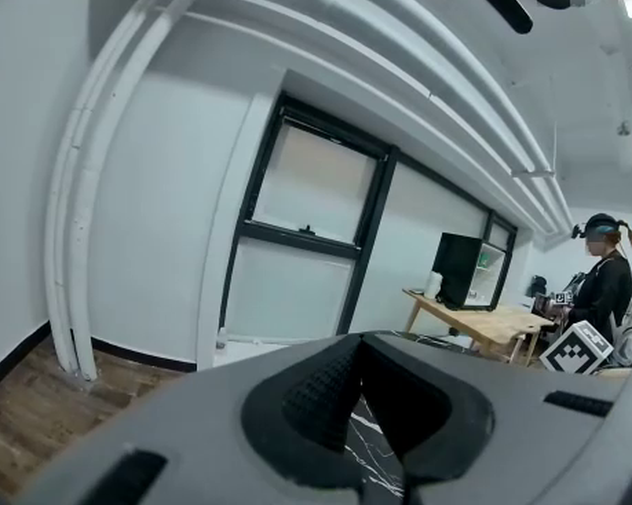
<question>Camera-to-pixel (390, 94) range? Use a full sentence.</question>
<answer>Looking through the camera, pixel (390, 94) is about 1.06 m away.</answer>
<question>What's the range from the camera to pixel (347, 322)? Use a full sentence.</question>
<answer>In this image, the depth of pixel (347, 322) is roughly 1.62 m.</answer>
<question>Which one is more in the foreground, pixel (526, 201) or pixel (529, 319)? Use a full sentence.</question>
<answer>Comparing pixel (526, 201) with pixel (529, 319), the nearer to the camera is pixel (529, 319).</answer>
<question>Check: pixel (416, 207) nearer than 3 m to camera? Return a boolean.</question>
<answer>true</answer>
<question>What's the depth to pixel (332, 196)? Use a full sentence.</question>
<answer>Pixel (332, 196) has a depth from the camera of 1.46 m.</answer>
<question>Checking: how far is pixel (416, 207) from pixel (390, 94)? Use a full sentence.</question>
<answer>The segment joining pixel (416, 207) and pixel (390, 94) has a length of 0.96 m.</answer>
